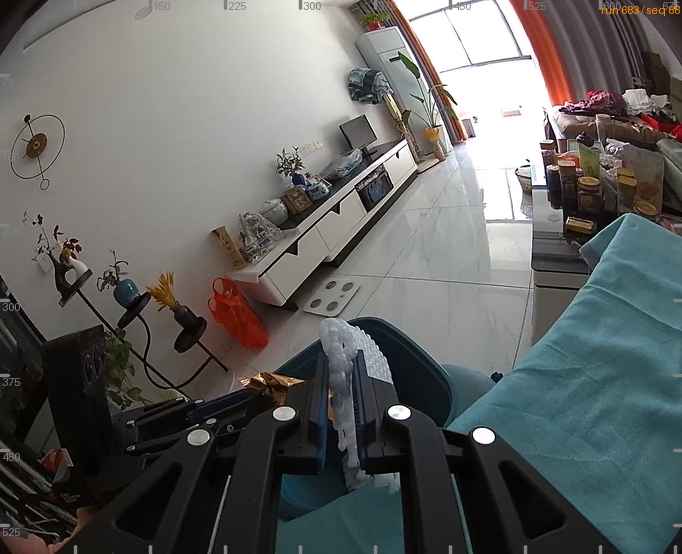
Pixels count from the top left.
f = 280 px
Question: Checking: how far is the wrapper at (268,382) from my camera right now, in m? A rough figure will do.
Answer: Somewhere near 0.2 meters.

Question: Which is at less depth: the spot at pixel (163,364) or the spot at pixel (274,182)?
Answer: The spot at pixel (163,364) is nearer.

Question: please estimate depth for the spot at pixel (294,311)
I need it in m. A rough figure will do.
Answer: It's roughly 1.7 meters from the lens.

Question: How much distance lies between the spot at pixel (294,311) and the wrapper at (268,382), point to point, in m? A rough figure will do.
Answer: It comes to 1.6 meters.

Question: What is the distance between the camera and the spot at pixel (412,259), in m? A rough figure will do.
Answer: Maybe 1.6 meters.

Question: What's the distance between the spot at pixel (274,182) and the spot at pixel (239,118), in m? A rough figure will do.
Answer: Estimated: 0.6 meters.

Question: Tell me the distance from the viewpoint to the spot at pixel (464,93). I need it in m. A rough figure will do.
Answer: Estimated at 3.0 meters.

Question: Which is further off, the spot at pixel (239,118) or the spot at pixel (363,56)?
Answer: Looks like the spot at pixel (363,56).

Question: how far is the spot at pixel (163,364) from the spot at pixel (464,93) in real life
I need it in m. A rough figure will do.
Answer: ~4.5 meters

